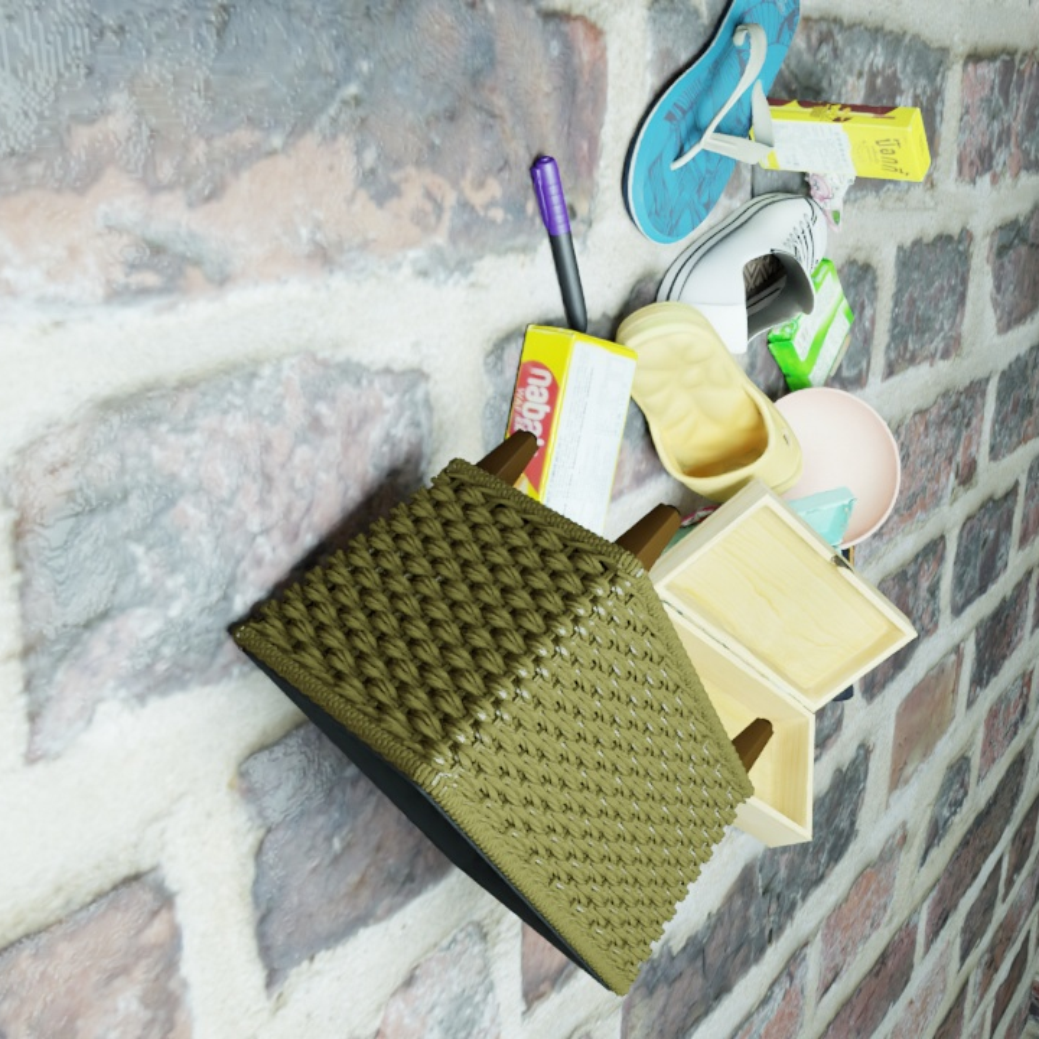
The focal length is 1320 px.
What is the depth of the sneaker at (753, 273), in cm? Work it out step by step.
Opposite edges: (657, 302), (812, 198)
Actual size parallel to the image plane ~ 15.7 cm
Apparent size = sqrt((812 - 657)**2 + (302 - 198)**2) = 187 px
Distance from the camera = focal length * actual size / apparent size = 1320 * 15.7 / 187 = 110.8 cm
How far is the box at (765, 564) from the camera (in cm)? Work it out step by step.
Opposite edges: (704, 520), (855, 656)
Actual size parallel to the image plane ~ 17.6 cm
Apparent size = sqrt((855 - 704)**2 + (656 - 520)**2) = 203 px
Distance from the camera = focal length * actual size / apparent size = 1320 * 17.6 / 203 = 114.4 cm
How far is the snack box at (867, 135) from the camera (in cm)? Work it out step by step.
Opposite edges: (773, 135), (928, 144)
Actual size parallel to the image plane ~ 12.9 cm
Apparent size = sqrt((928 - 773)**2 + (144 - 135)**2) = 155 px
Distance from the camera = focal length * actual size / apparent size = 1320 * 12.9 / 155 = 109.9 cm
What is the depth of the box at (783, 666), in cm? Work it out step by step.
Opposite edges: (752, 481), (787, 845)
Actual size parallel to the image plane ~ 30.7 cm
Apparent size = sqrt((787 - 752)**2 + (845 - 481)**2) = 366 px
Distance from the camera = focal length * actual size / apparent size = 1320 * 30.7 / 366 = 110.7 cm
